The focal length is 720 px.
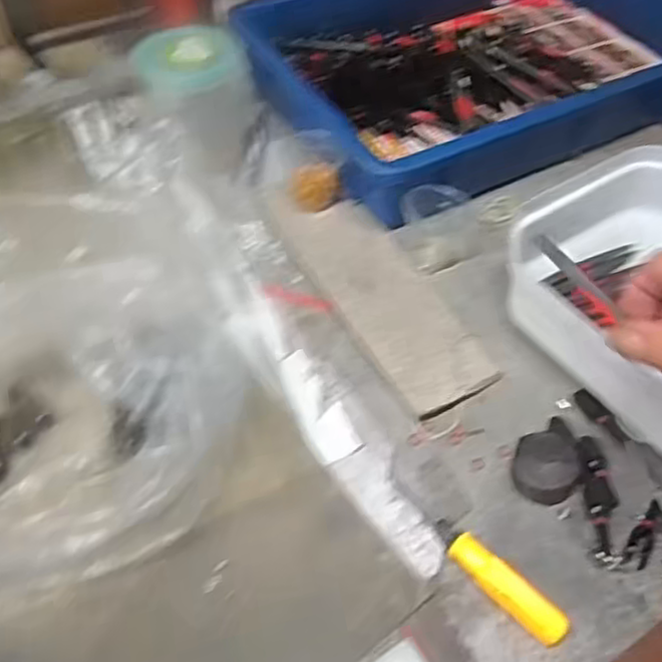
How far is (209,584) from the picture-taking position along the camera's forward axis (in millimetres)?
398

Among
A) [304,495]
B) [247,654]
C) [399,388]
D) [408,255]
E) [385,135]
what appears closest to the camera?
[247,654]

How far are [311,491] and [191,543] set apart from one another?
0.072m

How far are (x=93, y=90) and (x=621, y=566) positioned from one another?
2.028 feet

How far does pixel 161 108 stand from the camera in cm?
54.8

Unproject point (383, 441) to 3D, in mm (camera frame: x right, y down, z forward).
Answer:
(33, 69, 453)

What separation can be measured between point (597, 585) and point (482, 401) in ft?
0.417

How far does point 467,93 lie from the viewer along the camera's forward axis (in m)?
0.656

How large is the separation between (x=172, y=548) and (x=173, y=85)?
0.334m

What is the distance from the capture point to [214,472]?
0.436 metres

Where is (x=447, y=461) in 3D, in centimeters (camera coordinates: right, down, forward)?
(7.2, 8.0, 44.6)

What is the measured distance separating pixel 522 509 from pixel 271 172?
1.146ft

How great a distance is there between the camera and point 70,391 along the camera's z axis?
478 mm

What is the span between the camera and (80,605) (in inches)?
15.41

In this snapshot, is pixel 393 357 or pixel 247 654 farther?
pixel 393 357

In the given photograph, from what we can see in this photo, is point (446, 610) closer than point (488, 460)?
Yes

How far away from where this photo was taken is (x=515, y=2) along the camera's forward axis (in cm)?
82.5

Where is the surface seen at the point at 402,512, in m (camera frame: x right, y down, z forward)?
(0.042, 0.105, 0.424)

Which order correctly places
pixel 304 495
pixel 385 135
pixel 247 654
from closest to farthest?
pixel 247 654, pixel 304 495, pixel 385 135

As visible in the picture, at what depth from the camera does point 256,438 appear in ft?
1.487

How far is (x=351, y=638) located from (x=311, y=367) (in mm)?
170

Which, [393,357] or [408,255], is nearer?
[393,357]

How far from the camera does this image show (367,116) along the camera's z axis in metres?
0.652
